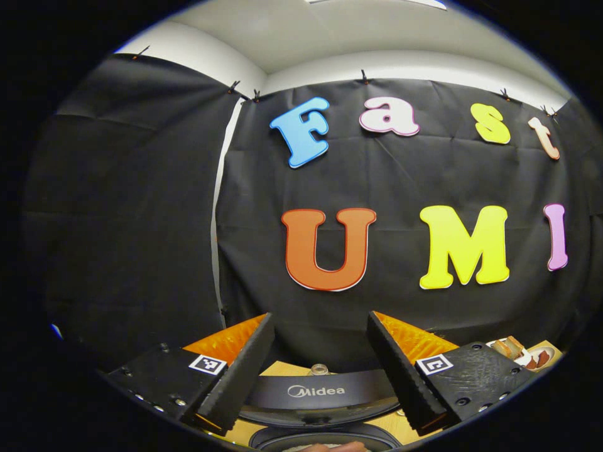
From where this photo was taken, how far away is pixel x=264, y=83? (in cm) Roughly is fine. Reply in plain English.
90 cm, roughly.

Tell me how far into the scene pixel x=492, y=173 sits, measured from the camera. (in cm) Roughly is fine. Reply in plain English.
About 43 cm.

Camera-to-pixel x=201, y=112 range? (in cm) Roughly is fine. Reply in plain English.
Roughly 66 cm.

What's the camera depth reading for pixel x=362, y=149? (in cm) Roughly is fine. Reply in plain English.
I'd estimate 62 cm.

